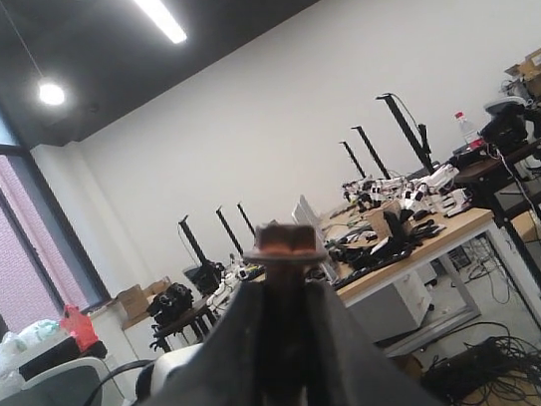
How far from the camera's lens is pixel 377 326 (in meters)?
3.08

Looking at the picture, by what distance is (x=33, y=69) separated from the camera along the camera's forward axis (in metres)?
4.90

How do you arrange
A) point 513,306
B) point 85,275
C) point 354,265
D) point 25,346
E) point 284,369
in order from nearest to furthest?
1. point 284,369
2. point 354,265
3. point 513,306
4. point 25,346
5. point 85,275

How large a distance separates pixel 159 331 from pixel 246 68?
304.0 cm

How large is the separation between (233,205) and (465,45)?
104.57 inches

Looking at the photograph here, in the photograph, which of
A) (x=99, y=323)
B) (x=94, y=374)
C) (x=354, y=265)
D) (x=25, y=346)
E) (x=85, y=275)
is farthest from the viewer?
(x=85, y=275)

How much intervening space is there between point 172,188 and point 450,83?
2897mm

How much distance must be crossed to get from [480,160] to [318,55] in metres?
3.01

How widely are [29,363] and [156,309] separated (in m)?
0.85

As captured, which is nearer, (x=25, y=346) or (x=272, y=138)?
(x=25, y=346)

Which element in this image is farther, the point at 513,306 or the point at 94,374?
the point at 513,306

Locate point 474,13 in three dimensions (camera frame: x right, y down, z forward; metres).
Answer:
(1.849, -1.714, 4.335)

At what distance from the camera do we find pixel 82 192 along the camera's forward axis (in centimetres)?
511.5

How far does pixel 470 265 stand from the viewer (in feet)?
11.38

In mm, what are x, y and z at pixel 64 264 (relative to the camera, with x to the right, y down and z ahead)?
(-1854, 552, 4520)

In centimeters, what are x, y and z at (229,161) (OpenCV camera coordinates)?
(-41.3, -42.4, 492.8)

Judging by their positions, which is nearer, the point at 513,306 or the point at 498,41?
the point at 513,306

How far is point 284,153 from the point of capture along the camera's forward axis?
479.3 centimetres

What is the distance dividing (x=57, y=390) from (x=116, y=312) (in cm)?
225.7

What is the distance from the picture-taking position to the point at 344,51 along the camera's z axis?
4.62 m

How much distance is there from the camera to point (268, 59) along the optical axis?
15.762 ft

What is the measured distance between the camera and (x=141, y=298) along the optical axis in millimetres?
4677

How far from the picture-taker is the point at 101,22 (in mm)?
4611
